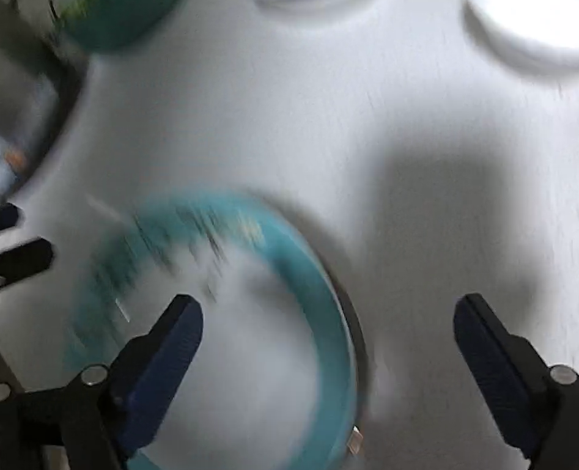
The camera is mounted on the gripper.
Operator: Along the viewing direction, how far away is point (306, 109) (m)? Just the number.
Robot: 0.277
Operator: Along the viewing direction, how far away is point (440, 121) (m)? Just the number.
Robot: 0.233
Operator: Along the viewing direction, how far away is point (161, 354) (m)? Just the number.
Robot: 0.088
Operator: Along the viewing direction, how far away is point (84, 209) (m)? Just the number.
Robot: 0.346
